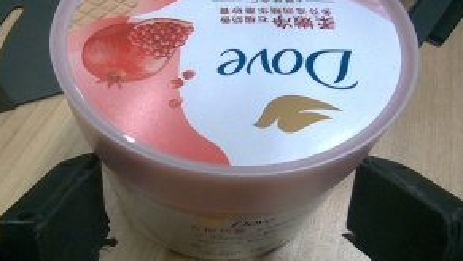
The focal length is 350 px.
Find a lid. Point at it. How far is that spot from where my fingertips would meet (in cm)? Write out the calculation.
Where the fingertips would meet: at (225, 187), depth ≈ 11.4 cm
Lid: at (253, 69), depth ≈ 7.7 cm
Forward = object depth - fingertip depth = 7.7 - 11.4 = -3.7 cm
Right of the fingertips ≈ 0.3 cm
Down from the fingertips ≈ -2.9 cm
Straight-line distance = √(forward² + right² + down²) = √((-3.7)² + 0.3² + (-2.9)²) = 4.7 cm
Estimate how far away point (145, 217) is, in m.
0.102
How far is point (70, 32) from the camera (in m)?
0.083
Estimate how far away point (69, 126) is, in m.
0.163
